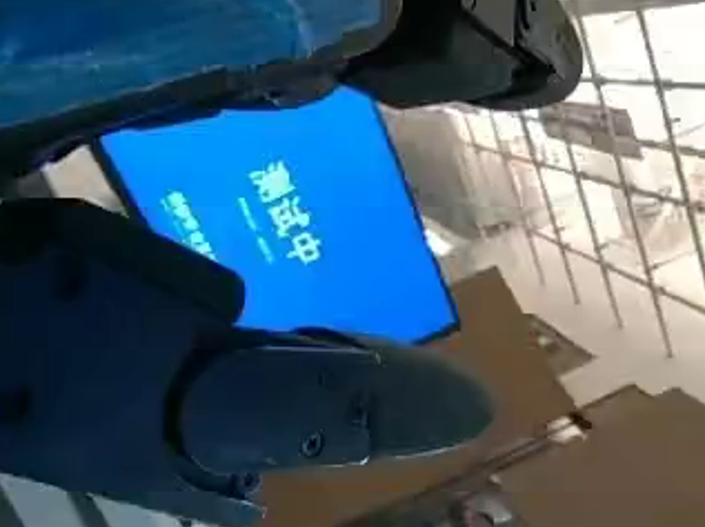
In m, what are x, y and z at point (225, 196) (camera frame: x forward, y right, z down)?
(1.126, -0.160, -0.085)

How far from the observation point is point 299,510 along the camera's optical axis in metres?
3.116

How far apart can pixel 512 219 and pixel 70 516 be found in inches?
192.46

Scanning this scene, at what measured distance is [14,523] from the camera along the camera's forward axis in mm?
1191

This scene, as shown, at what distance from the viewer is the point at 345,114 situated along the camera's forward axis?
1149 millimetres

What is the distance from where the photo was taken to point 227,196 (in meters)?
1.127

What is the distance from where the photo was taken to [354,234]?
1.189 metres

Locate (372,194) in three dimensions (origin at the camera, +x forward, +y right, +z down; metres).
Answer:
(1.186, 0.028, -0.093)

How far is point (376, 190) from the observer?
1.186 meters

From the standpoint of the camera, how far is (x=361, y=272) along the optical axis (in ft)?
3.944

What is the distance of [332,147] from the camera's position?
115.4 centimetres

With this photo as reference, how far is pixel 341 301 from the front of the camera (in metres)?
1.199

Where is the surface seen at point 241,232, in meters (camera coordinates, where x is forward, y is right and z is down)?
(1.142, -0.142, -0.040)

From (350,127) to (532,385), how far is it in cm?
279.9
